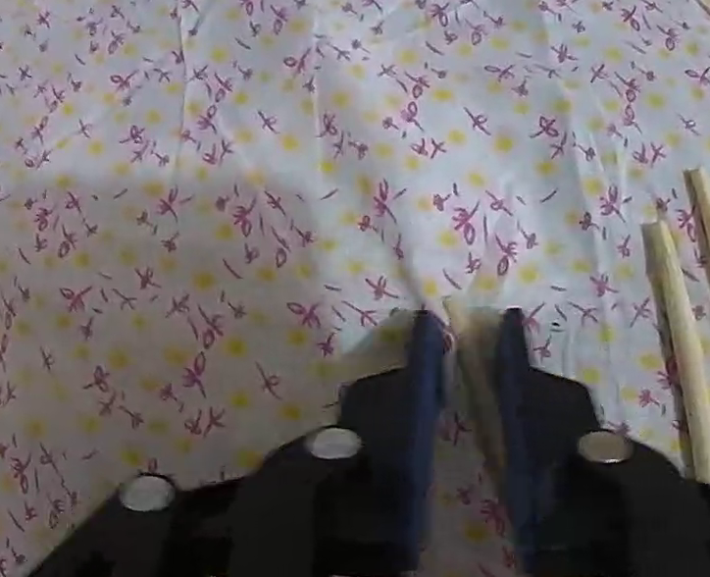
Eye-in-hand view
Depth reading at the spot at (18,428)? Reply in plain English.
The spot at (18,428) has a depth from the camera of 0.130 m.

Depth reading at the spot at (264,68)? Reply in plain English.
The spot at (264,68) has a depth from the camera of 0.152 m.

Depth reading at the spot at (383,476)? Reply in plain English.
The spot at (383,476) has a depth from the camera of 0.082 m.

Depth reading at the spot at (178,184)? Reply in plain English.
The spot at (178,184) has a depth from the camera of 0.145 m.

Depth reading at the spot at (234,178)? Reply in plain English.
The spot at (234,178) has a depth from the camera of 0.143 m.

